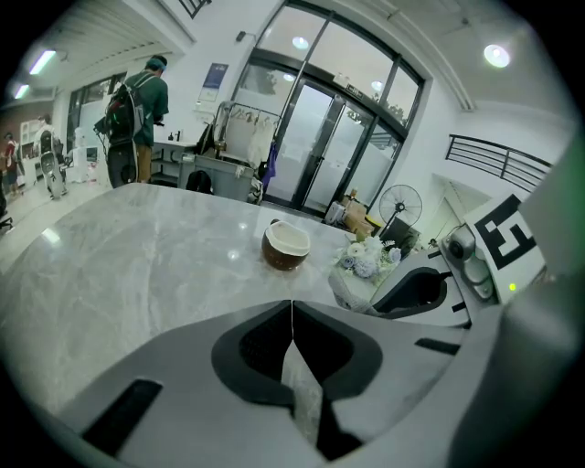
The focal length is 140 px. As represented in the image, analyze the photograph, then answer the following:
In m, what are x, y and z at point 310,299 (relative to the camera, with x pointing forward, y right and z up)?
(0.240, 0.035, -0.120)

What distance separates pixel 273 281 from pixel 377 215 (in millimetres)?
3222

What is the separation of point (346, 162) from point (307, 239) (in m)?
2.857

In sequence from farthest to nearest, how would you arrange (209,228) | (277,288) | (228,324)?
1. (209,228)
2. (277,288)
3. (228,324)

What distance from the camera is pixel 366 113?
1997mm

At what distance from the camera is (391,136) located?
2.250m

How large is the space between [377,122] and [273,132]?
82.55 inches

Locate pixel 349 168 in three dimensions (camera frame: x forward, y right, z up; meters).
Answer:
(2.561, 1.190, 1.348)

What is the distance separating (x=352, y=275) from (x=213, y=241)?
353 millimetres

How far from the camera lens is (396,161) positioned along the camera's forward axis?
2443 mm

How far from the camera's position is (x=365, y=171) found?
2603 millimetres

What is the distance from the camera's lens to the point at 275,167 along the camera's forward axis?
2418 millimetres

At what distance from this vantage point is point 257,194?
2.152m

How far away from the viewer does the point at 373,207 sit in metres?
2.926

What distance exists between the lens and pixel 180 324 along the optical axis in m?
0.126

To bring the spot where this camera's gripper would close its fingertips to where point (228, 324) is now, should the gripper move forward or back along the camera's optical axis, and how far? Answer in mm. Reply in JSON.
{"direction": "back", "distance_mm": 44}

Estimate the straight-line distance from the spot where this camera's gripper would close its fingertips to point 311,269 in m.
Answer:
0.213

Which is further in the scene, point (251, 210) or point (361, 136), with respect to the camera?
point (361, 136)

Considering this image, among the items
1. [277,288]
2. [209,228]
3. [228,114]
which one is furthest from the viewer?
[228,114]

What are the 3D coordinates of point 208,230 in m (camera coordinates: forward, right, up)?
(0.295, -0.193, 0.008)

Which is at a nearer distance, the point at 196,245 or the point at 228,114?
the point at 196,245

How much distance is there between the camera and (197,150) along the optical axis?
164.6 cm

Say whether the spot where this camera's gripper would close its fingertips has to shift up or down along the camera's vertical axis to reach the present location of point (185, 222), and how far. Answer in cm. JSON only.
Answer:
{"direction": "up", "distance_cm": 8.2}

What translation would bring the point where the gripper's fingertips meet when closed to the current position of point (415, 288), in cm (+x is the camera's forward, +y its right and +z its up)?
(1.4, 13.8, -1.0)

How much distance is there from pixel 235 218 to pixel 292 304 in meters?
0.341

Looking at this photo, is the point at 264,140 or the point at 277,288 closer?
the point at 277,288

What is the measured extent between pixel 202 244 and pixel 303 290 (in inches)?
8.68
